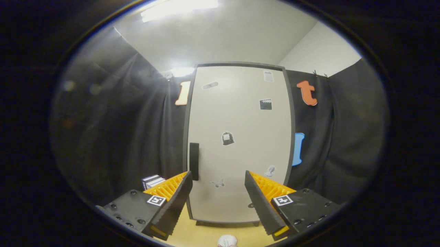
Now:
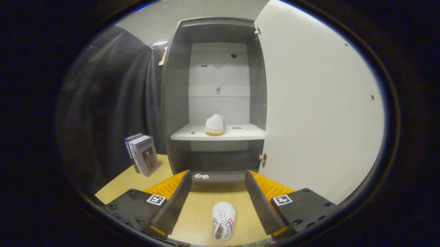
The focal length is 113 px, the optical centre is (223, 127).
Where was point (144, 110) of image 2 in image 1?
[160, 148]
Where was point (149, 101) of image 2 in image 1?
[164, 141]
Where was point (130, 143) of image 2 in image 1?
[148, 184]
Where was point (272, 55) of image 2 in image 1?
[282, 131]
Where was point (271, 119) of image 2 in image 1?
hidden
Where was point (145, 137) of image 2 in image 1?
[163, 180]
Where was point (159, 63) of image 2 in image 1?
[176, 102]
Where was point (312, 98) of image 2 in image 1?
hidden
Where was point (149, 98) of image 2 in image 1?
[165, 138]
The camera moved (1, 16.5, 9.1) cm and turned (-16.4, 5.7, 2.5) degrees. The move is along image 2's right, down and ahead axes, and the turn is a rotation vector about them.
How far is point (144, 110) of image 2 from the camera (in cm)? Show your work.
Match in image 1: (160, 148)
Lens distortion: too large to triangulate
Estimated depth ~ 80.3 cm
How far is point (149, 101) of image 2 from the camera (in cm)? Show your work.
Match in image 1: (164, 141)
Lens distortion: too large to triangulate
Estimated depth ~ 78.5 cm
